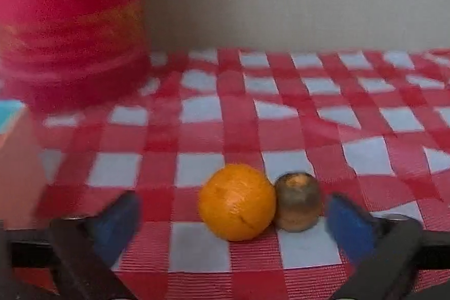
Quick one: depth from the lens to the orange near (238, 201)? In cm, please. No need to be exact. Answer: 17
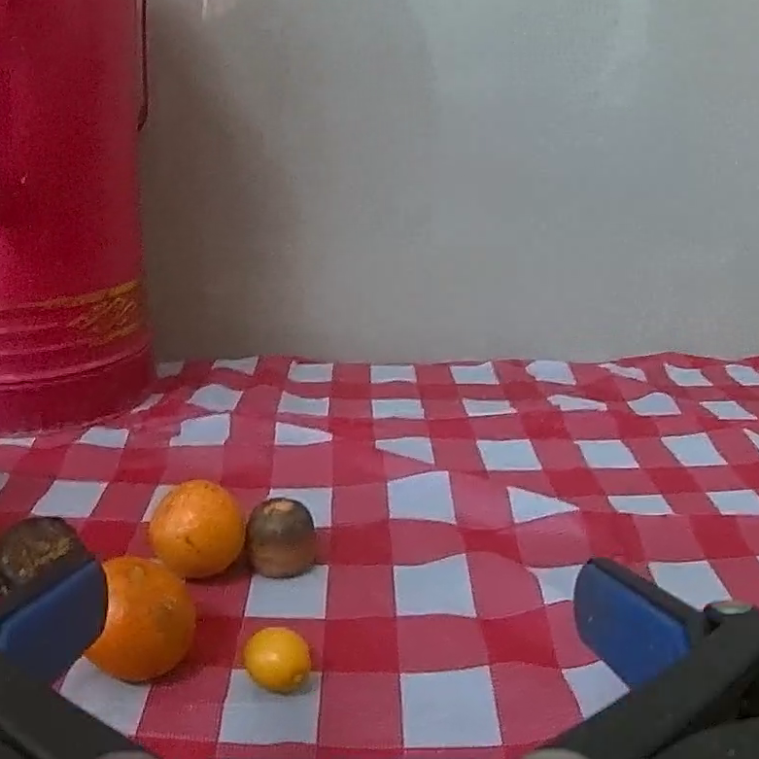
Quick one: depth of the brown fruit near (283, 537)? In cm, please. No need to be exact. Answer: 27
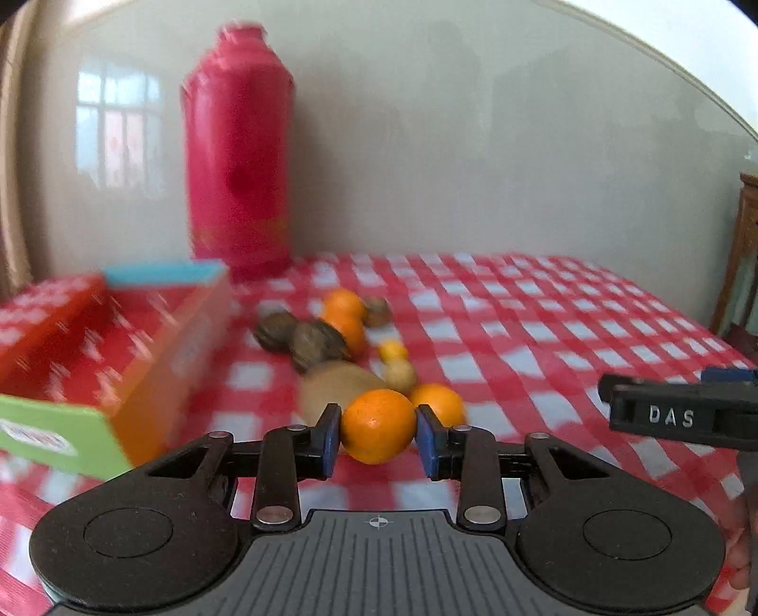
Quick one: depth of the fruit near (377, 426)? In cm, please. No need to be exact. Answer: 13
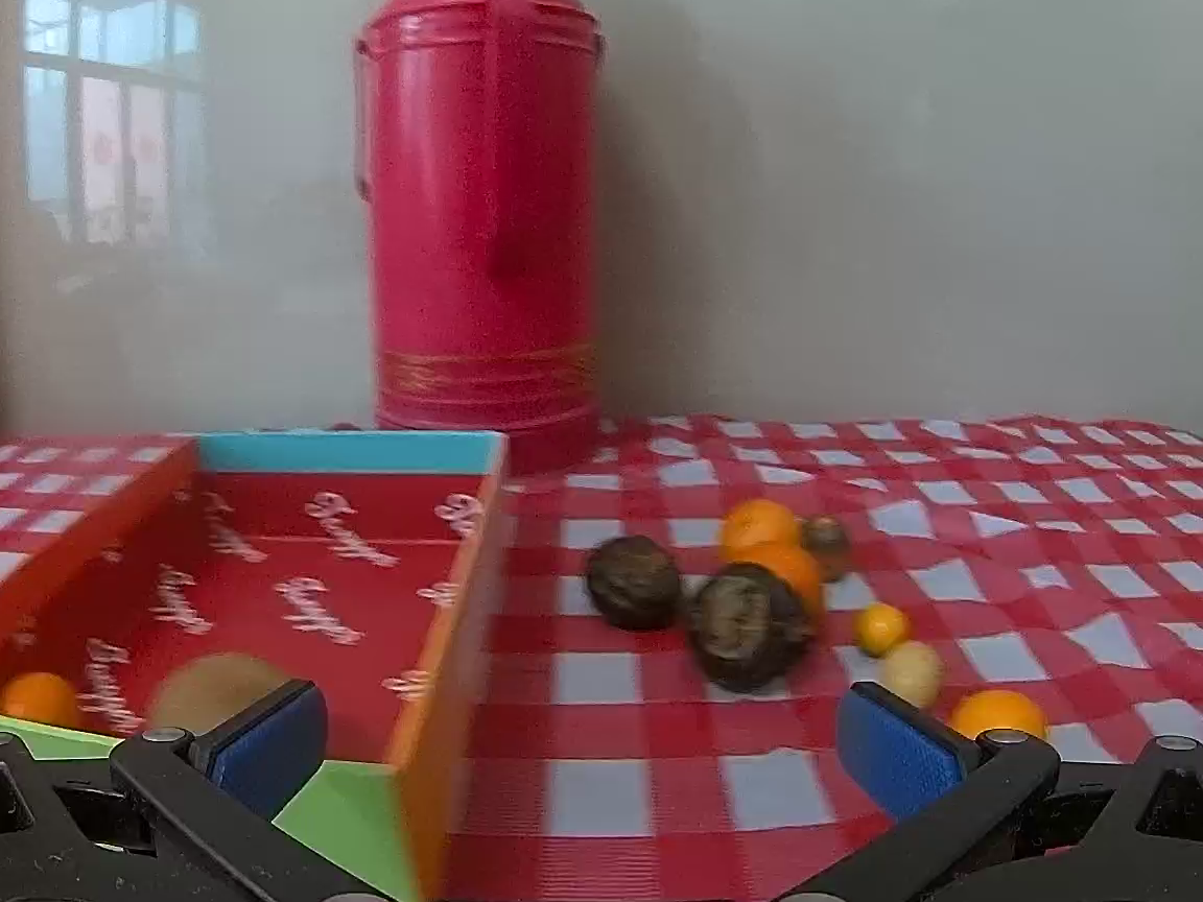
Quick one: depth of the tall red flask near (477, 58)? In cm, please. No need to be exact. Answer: 37
